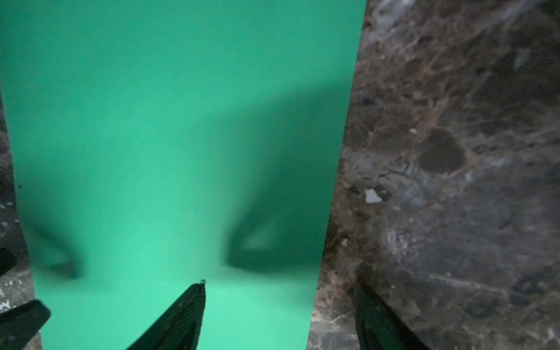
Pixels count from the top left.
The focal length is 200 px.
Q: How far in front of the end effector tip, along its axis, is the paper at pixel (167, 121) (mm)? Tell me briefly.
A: 31 mm forward.
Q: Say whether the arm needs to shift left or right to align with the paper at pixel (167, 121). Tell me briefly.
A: Left, no doubt.
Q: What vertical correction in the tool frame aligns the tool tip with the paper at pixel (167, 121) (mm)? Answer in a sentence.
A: Offset is 69 mm up.
